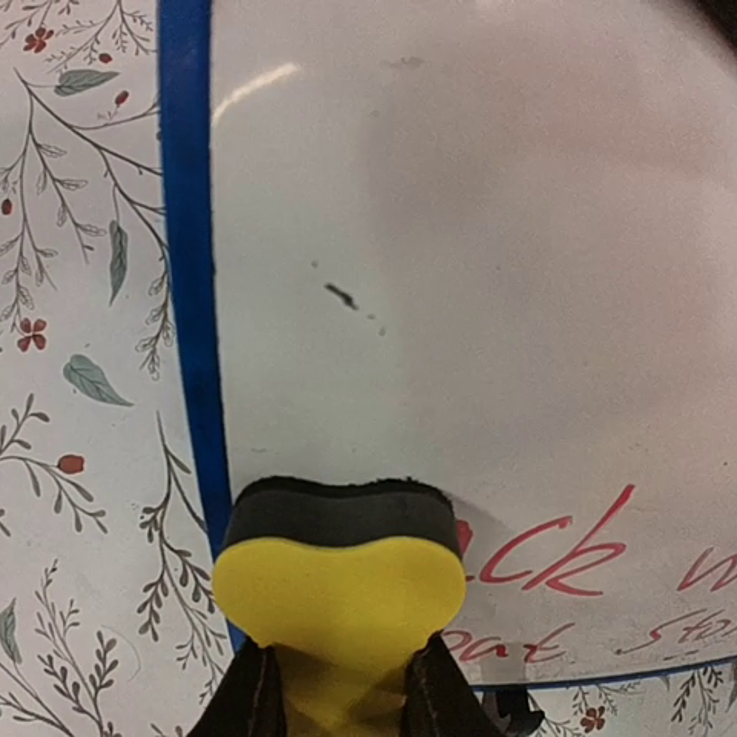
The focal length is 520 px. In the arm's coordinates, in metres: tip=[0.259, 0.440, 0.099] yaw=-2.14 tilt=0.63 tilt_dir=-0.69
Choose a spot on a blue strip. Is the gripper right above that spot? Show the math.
Blue strip: pixel (212, 456)
Where the gripper would land: (343, 634)
Error right in the picture ≈ -0.021 m
Error up in the picture ≈ 0.035 m
Picture right, in the arm's axes = (cos(yaw), sin(yaw)) = (cos(-2.14), sin(-2.14)) = (-0.539, -0.842)
Picture up, in the arm's axes = (-sin(yaw), cos(yaw)) = (0.842, -0.539)
Move = error right * picture right + error up * picture up = -0.021 * (-0.539, -0.842) + 0.035 * (0.842, -0.539) = (0.041, -0.001) m
Target = tip + move = (0.259, 0.440) + (0.041, -0.001) = (0.300, 0.439) m
Distance to move = sqrt(0.041^2 + (-0.001)^2) = 0.041 m
Lined up (within 0.02 m)? 0.041 >= 0.02, so no
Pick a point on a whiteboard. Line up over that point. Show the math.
Whiteboard: pixel (519, 231)
Where the gripper would land: (343, 634)
Error right in the picture ≈ 0.017 m
Error up in the picture ≈ 0.058 m
Picture right, in the arm's axes = (cos(yaw), sin(yaw)) = (cos(-2.14), sin(-2.14)) = (-0.539, -0.842)
Picture up, in the arm's axes = (-sin(yaw), cos(yaw)) = (0.842, -0.539)
Move = error right * picture right + error up * picture up = 0.017 * (-0.539, -0.842) + 0.058 * (0.842, -0.539) = (0.040, -0.046) m
Target = tip + move = (0.259, 0.440) + (0.040, -0.046) = (0.299, 0.394) m
Distance to move = sqrt(0.040^2 + (-0.046)^2) = 0.061 m
Lined up already (within 0.02 m)? 0.061 >= 0.02, so no
